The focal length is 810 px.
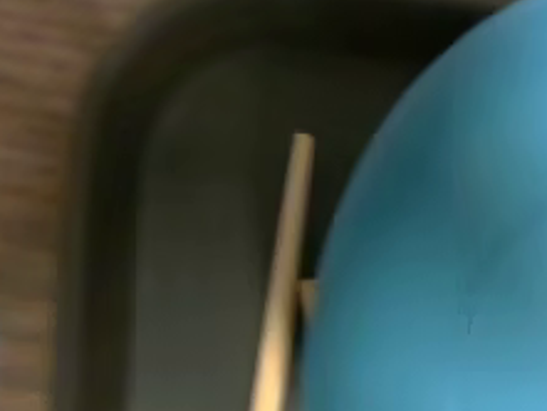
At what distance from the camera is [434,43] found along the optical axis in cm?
22.2

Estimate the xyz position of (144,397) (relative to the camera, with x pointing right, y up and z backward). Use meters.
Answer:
(-0.029, -0.045, -0.195)

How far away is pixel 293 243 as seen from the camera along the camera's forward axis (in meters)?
0.204

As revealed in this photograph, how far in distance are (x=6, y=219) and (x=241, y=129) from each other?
0.058 metres

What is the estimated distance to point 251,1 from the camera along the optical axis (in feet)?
0.714

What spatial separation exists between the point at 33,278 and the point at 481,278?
0.353 feet

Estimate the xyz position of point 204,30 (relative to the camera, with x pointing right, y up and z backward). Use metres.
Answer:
(-0.016, 0.043, -0.212)

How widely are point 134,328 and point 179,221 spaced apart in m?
0.027

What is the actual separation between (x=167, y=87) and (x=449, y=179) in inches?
2.85

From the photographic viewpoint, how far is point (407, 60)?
21.9 centimetres

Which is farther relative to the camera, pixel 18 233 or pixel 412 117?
pixel 18 233

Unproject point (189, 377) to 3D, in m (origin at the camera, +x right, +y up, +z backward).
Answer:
(-0.019, -0.041, -0.197)

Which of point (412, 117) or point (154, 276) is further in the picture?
point (154, 276)

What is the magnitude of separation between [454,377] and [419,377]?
0.40 inches

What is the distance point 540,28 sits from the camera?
7.35 inches

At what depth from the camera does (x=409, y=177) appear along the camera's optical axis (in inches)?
7.38

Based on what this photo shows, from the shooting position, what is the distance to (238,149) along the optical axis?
0.210 m

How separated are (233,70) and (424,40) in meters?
0.052

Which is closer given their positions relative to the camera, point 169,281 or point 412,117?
point 412,117

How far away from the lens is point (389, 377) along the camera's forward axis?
191 millimetres

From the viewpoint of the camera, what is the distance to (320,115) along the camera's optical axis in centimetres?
21.4
